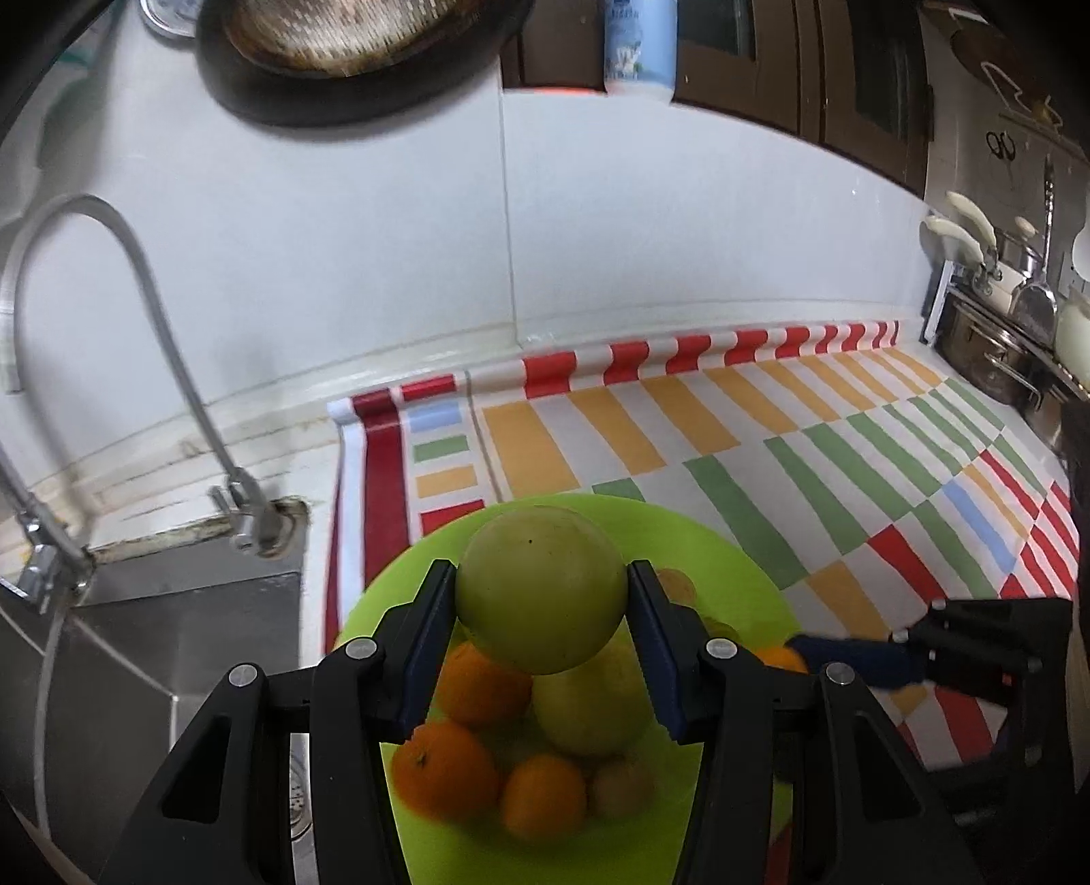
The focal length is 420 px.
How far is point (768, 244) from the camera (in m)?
0.331
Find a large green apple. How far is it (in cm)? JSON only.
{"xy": [543, 585], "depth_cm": 9.4}
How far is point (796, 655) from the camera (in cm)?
12.4
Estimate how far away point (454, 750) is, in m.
0.118
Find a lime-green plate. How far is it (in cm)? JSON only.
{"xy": [641, 533], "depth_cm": 21.7}
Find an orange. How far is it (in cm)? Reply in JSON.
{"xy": [543, 803], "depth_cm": 10.8}
